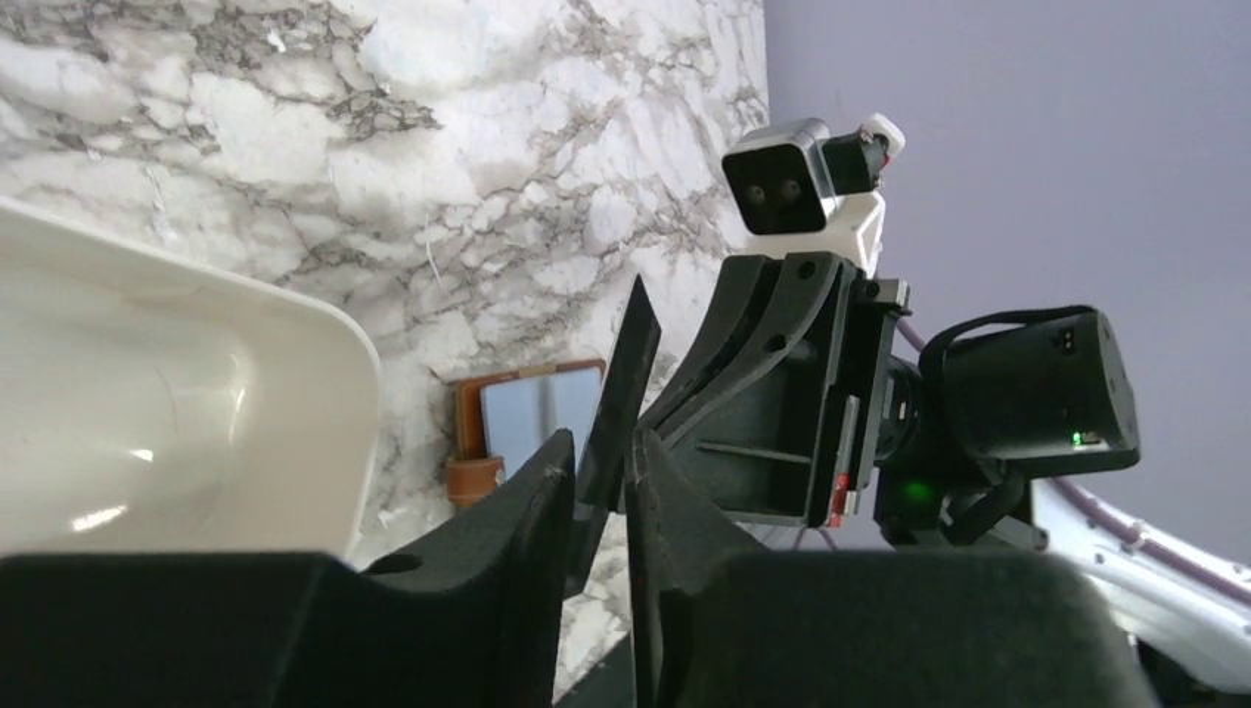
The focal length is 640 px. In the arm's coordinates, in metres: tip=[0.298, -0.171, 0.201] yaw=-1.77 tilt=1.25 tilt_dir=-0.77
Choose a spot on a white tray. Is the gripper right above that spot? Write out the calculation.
White tray: at (193, 390)
Spot straight below the gripper: (199, 423)
Error right in the picture ≈ -0.002 m
Error up in the picture ≈ 0.013 m
Picture right, in the arm's axes = (cos(yaw), sin(yaw)) = (cos(-1.77), sin(-1.77)) = (-0.198, -0.980)
Picture up, in the arm's axes = (-sin(yaw), cos(yaw)) = (0.980, -0.198)
Move = error right * picture right + error up * picture up = -0.002 * (-0.198, -0.980) + 0.013 * (0.980, -0.198) = (0.013, -0.001) m
New position = tip + move = (0.298, -0.171) + (0.013, -0.001) = (0.311, -0.172) m
Distance to move = sqrt(0.013^2 + (-0.001)^2) = 0.013 m
Lined up (within 0.02 m)? 0.013 < 0.02, so yes
